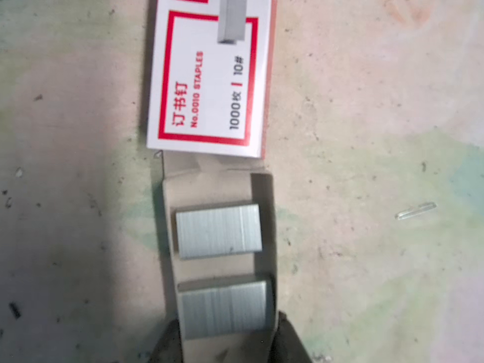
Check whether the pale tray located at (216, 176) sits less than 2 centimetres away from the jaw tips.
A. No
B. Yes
A.
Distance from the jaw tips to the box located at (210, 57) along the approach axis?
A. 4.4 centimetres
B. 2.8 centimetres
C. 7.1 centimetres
B.
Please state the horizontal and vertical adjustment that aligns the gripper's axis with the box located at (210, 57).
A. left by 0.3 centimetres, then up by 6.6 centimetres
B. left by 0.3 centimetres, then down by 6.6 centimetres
A.
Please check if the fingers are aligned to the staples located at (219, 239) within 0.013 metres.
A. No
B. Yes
A.
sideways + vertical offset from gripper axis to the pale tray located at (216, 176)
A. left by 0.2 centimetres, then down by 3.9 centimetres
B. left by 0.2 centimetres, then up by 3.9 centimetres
B.
